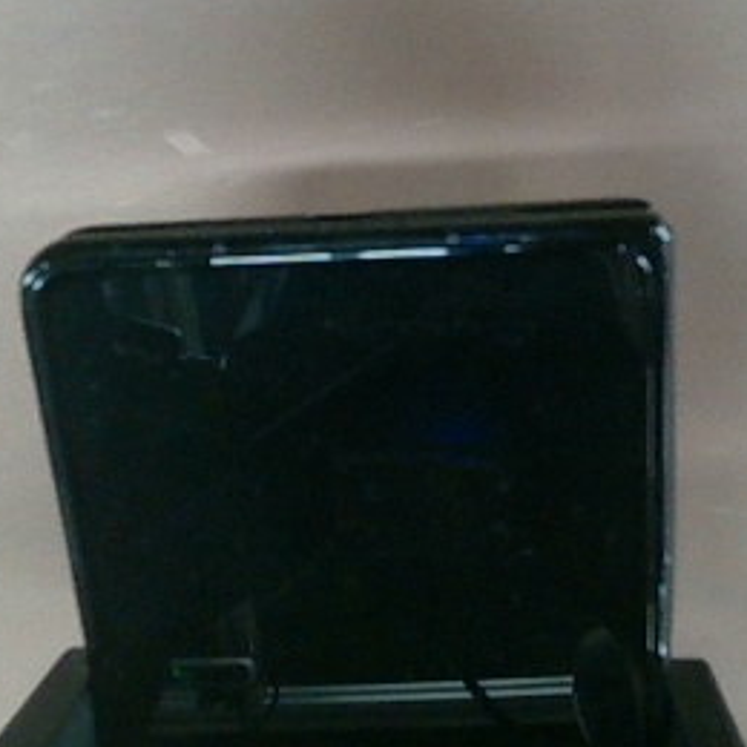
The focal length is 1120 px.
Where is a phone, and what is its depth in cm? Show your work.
Position in the image: (357, 446)
Edge pixels: (79, 590), (667, 590)
Apparent size = 667 - 79 = 588 px
True size ≈ 7.0 cm
Distance = focal length * true size / apparent size = 1120 * 7.0 / 588 = 13.3 cm
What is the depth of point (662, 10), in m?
0.18
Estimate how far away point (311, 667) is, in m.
0.13
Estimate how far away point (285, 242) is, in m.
0.12
